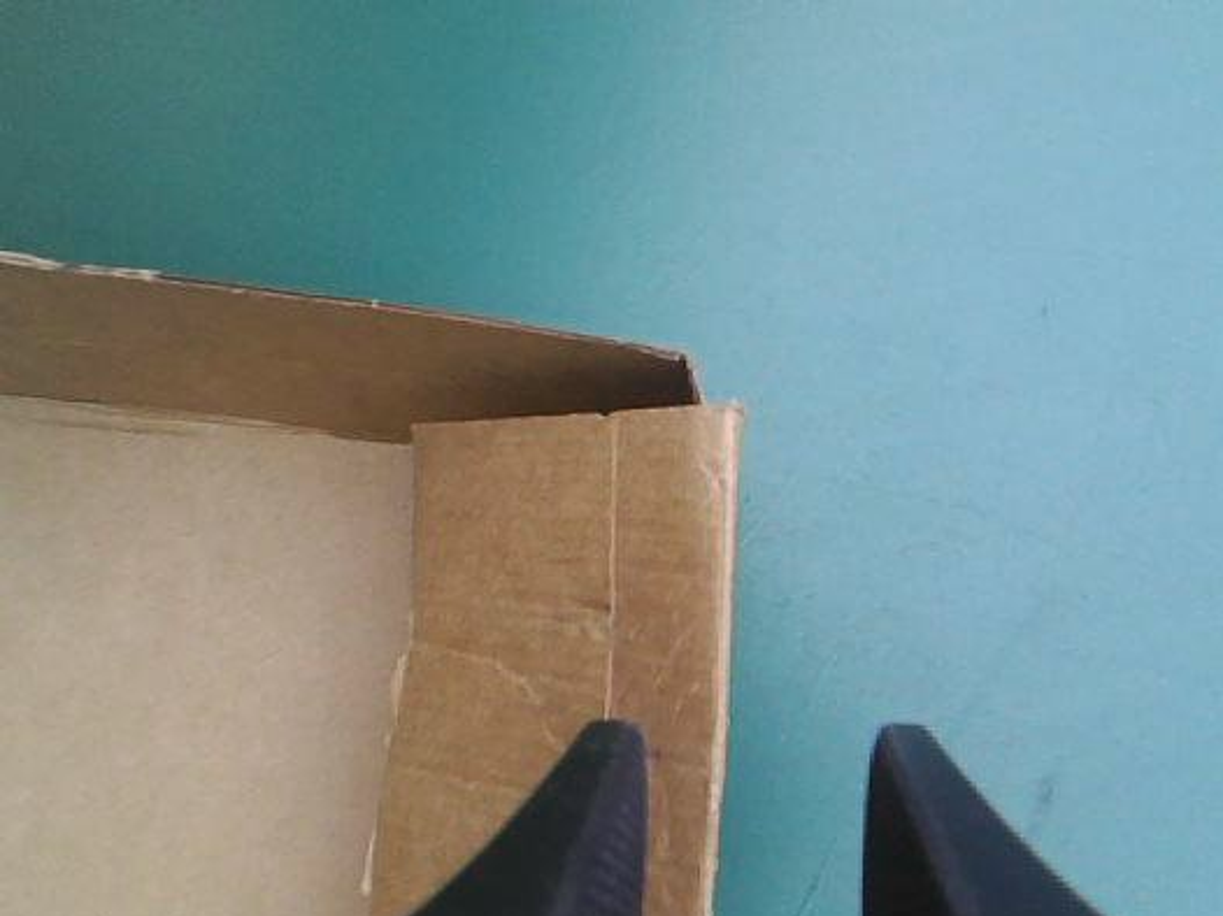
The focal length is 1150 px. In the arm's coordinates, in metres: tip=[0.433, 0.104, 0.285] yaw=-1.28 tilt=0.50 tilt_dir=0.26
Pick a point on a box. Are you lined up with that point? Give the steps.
Box: at (338, 556)
Going straight down, the gripper lands at: (726, 718)
Error right in the image ≈ -0.102 m
Error up in the image ≈ 0.041 m
Image right, in the arm's axes = (cos(yaw), sin(yaw)) = (cos(-1.28), sin(-1.28)) = (0.287, -0.958)
Image up, in the arm's axes = (-sin(yaw), cos(yaw)) = (0.958, 0.287)
Move = error right * image right + error up * image up = -0.102 * (0.287, -0.958) + 0.041 * (0.958, 0.287) = (0.010, 0.109) m
New position = tip + move = (0.433, 0.104) + (0.010, 0.109) = (0.443, 0.213) m
Length of the move = sqrt(0.010^2 + 0.109^2) = 0.109 m
Lined up (within 0.02 m)? 0.109 >= 0.02, so no
